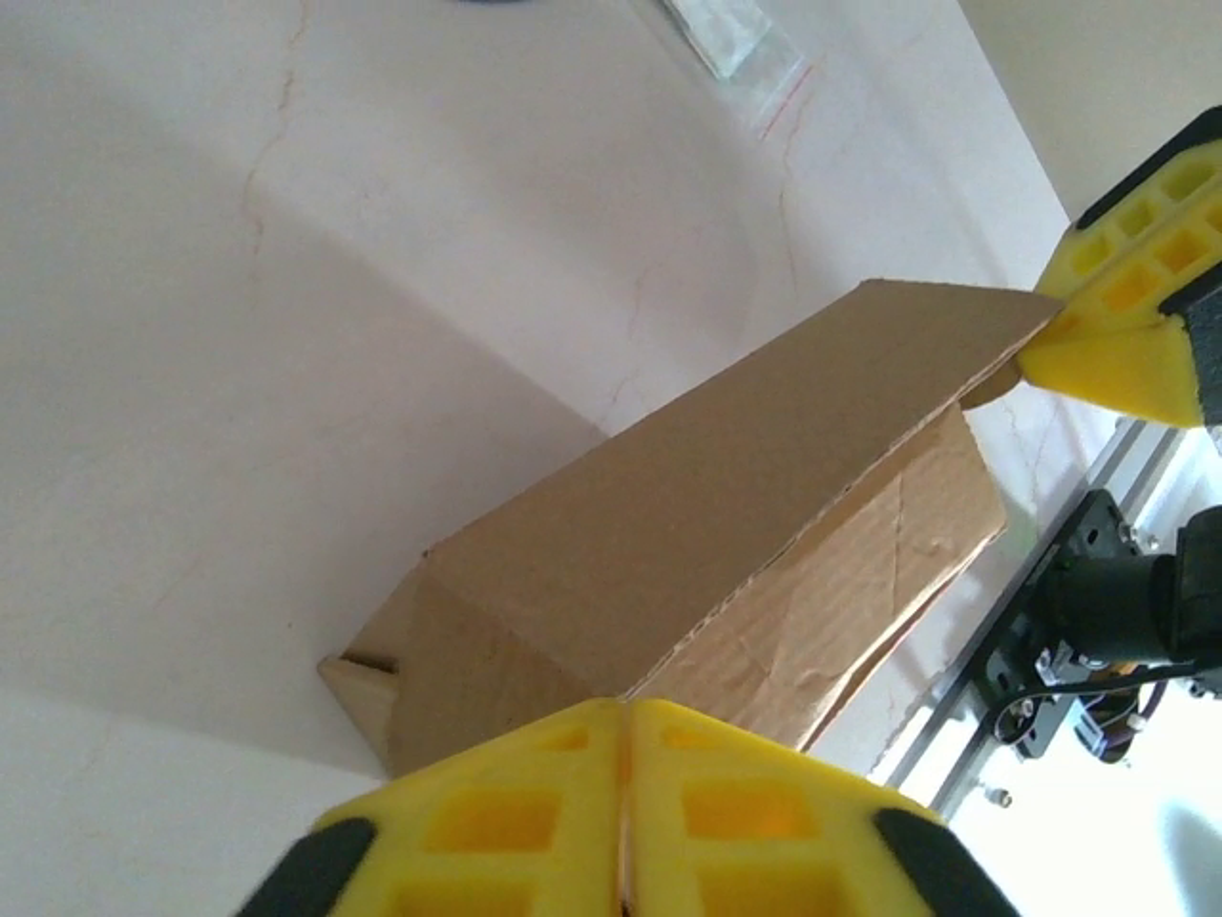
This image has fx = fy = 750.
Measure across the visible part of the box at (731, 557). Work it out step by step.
Physical size ≈ 7.6 cm
Endpoints: (646, 417), (828, 717)
Size in pixels = √((828 - 646)² + (717 - 417)²) = 351 px
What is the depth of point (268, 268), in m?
0.270
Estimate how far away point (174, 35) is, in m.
0.269
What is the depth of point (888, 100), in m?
0.489
